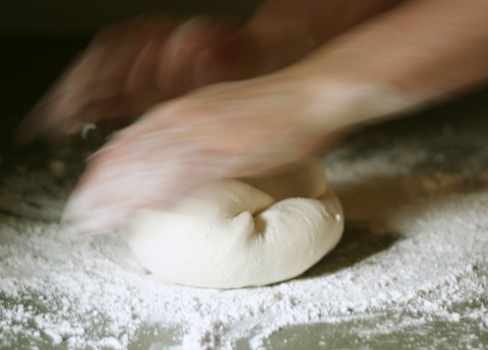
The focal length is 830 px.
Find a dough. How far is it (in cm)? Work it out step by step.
Location: (241, 231)
Opposite edges: (133, 251), (341, 209)
Size in pixels = √((341 − 133)² + (251 − 209)²) = 212 px
Physical size ≈ 14.5 cm
Distance from the camera = focal length × physical size / size in pixels = 830 × 14.5 / 212 = 56.8 cm
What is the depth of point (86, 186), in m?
0.475
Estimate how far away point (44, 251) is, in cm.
63.3
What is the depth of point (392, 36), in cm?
46.8
